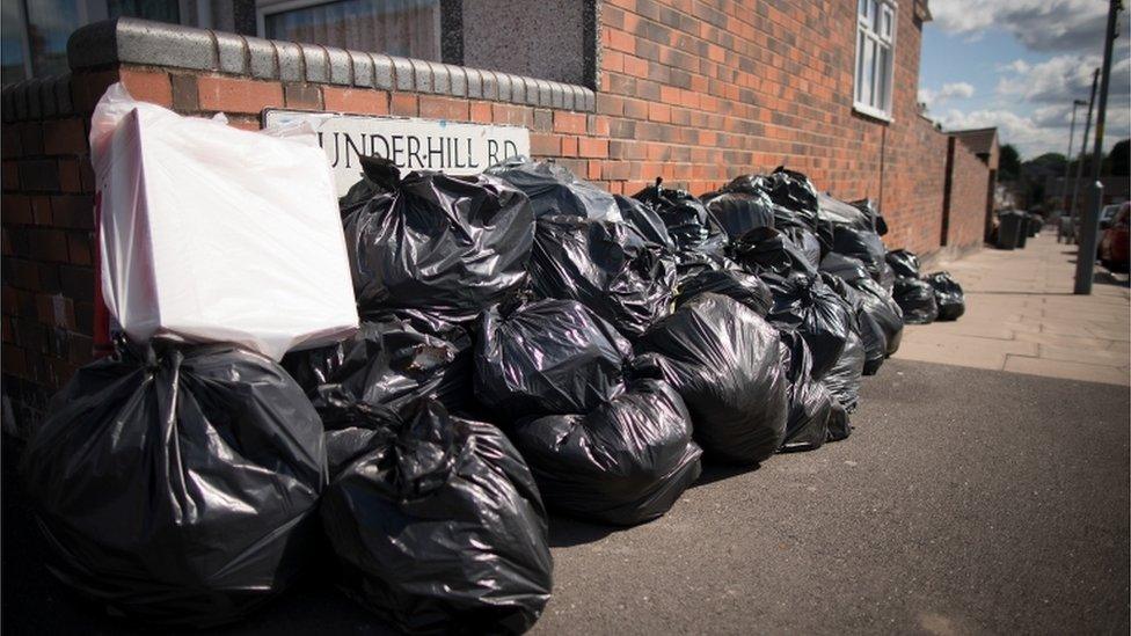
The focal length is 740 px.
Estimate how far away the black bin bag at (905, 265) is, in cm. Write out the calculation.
Edges: (886, 262), (920, 262)
Actual span: about 31.0 cm
Span in the image = 920 - 886 = 34 px
Distance = focal length * actual span / span in the image = 740 * 31.0 / 34 = 674.7 cm
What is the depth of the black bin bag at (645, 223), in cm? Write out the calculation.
Edges: (614, 194), (676, 249)
Actual span: about 41.9 cm
Span in the image = sqrt((676 - 614)^2 + (249 - 194)^2) = 83 px
Distance = focal length * actual span / span in the image = 740 * 41.9 / 83 = 373.6 cm
